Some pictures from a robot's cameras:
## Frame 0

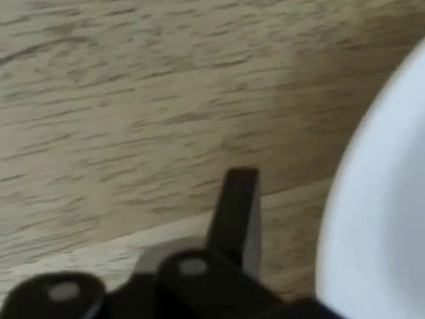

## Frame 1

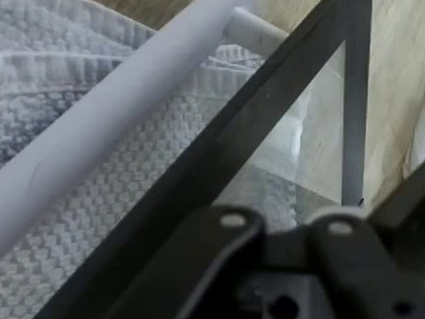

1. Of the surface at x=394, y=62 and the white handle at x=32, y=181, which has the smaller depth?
the white handle at x=32, y=181
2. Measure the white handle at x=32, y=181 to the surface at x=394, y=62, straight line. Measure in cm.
approx. 32.0 centimetres
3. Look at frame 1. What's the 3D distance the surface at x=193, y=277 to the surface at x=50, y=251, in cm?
approx. 13.0 centimetres
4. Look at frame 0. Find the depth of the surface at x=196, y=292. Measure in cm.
approx. 11.2 centimetres
